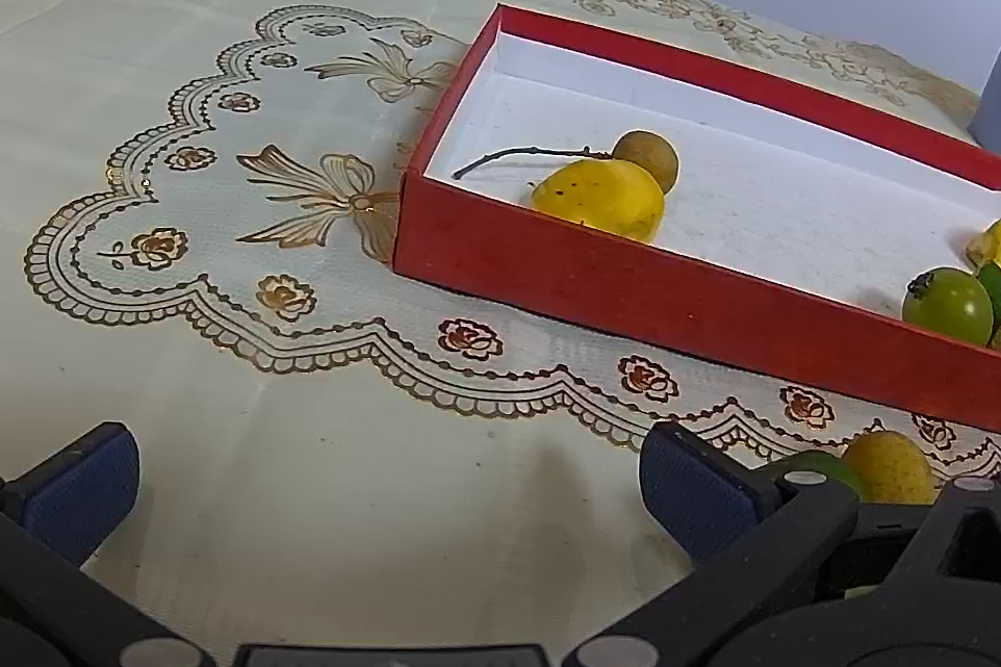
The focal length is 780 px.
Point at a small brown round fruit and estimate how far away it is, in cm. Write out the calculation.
Location: (643, 149)
Endpoints: (622, 135), (678, 175)
Size in the image = √((678 - 622)² + (175 - 135)²) = 69 px
Physical size ≈ 2.6 cm
Depth = focal length × physical size / size in the image = 780 × 2.6 / 69 = 29.4 cm
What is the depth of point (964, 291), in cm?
21.5
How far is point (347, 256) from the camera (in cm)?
23.8
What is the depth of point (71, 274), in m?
0.21
